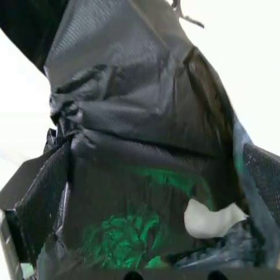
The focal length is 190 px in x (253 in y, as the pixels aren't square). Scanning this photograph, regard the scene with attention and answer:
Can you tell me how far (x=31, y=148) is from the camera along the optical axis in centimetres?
72.0

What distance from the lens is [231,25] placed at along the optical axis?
16.95 inches

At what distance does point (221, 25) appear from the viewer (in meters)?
0.432

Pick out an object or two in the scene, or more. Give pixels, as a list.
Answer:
- garbage bag (133, 146)
- trash bin (211, 219)

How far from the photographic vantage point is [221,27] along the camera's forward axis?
1.428 ft
